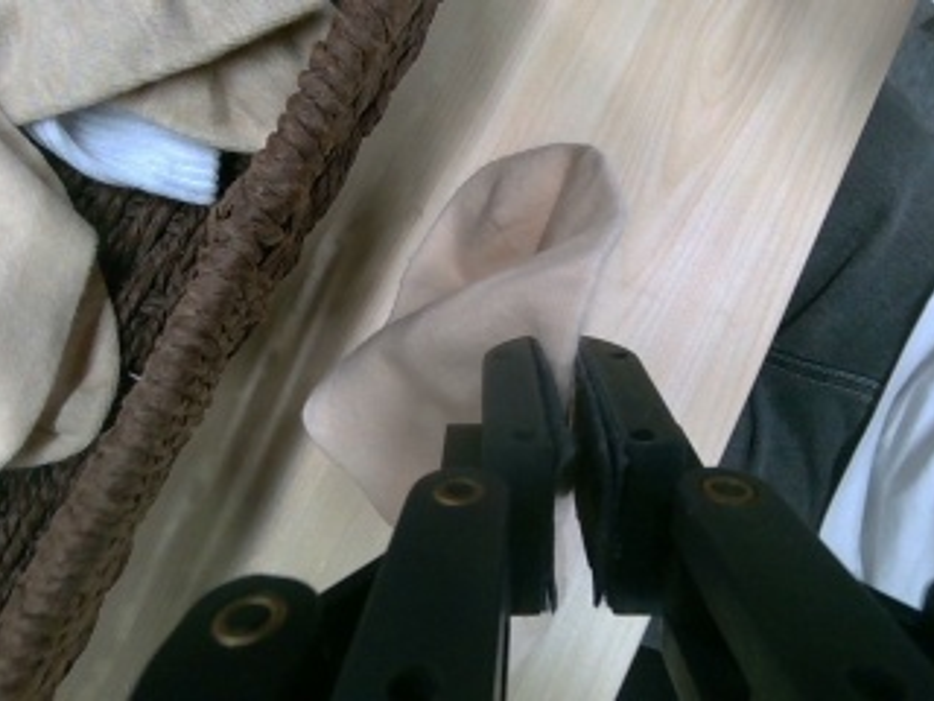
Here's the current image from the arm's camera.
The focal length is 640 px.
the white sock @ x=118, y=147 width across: 0.019 metres
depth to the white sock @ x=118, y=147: 0.175 metres
